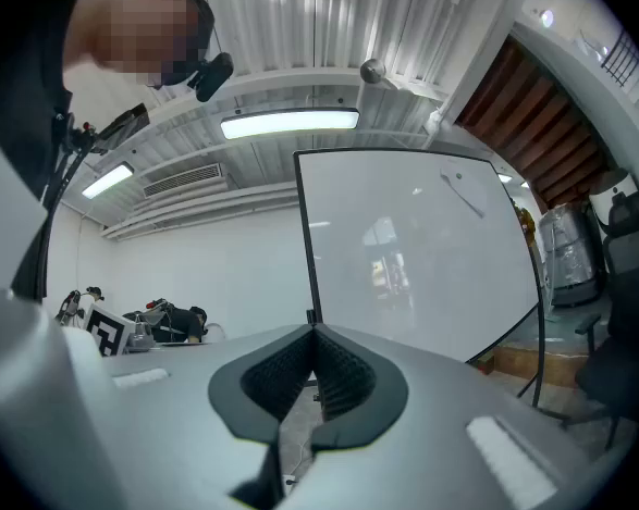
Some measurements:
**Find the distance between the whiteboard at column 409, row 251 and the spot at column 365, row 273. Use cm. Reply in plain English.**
Measured point to point, the whiteboard at column 409, row 251 and the spot at column 365, row 273 are 17.4 cm apart.

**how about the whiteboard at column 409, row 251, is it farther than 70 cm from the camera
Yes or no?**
no

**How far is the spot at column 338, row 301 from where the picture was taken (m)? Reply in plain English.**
Looking through the camera, the spot at column 338, row 301 is about 0.453 m away.

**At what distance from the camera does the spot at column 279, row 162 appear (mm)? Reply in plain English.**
The spot at column 279, row 162 sits 2006 mm from the camera.

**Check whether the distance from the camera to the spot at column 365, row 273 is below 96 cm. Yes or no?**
yes

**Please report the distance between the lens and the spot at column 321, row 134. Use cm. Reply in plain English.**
Measured from the camera, the spot at column 321, row 134 is 163.3 cm away.

